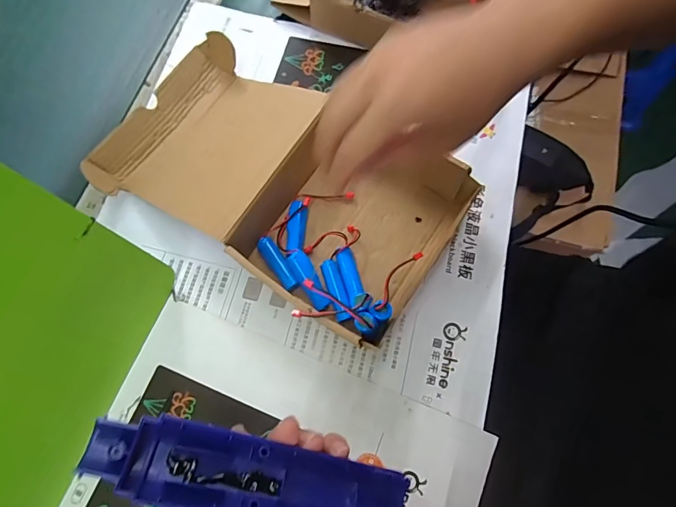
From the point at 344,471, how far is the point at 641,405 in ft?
1.002

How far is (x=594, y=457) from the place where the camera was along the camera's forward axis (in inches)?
14.81

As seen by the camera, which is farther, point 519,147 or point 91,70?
point 91,70

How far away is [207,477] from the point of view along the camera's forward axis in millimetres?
223

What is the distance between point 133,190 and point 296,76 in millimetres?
198

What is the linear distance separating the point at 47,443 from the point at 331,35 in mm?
599

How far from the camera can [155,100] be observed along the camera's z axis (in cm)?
40.1

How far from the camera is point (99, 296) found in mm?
659

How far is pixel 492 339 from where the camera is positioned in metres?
0.346

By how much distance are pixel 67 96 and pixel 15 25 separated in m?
0.109

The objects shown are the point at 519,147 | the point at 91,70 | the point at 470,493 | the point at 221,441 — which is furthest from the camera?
the point at 91,70

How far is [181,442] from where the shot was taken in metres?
0.218

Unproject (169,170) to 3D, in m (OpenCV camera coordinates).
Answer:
(-0.156, -0.077, 0.386)

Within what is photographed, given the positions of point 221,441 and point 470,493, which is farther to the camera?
point 470,493

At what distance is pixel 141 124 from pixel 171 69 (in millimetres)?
71

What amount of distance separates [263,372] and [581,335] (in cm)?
31.1

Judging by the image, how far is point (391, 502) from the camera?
236mm

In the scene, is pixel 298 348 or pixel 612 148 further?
pixel 612 148

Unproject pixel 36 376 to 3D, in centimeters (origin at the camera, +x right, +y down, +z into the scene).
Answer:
(-41.2, 16.8, 56.8)

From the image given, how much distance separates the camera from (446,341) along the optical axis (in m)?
0.348

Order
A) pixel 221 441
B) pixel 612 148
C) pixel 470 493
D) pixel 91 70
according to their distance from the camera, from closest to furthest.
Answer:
1. pixel 221 441
2. pixel 470 493
3. pixel 91 70
4. pixel 612 148

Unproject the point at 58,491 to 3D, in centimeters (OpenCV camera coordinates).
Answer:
(-33.4, 28.4, 50.0)

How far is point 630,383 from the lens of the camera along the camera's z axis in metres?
0.392
